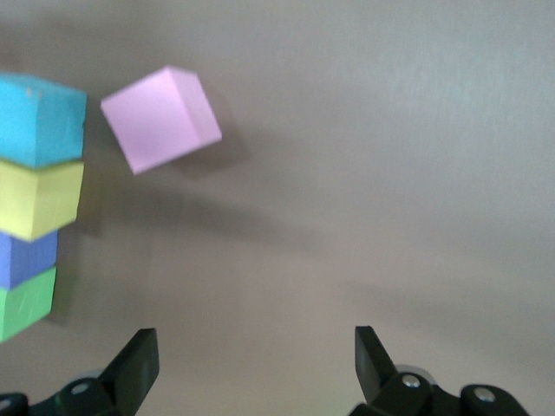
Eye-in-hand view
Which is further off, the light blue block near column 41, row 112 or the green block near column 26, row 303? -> green block
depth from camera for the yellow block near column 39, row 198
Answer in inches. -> 11.3
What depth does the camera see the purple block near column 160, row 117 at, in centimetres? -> 24.1
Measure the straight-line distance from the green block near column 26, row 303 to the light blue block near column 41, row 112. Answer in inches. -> 8.1
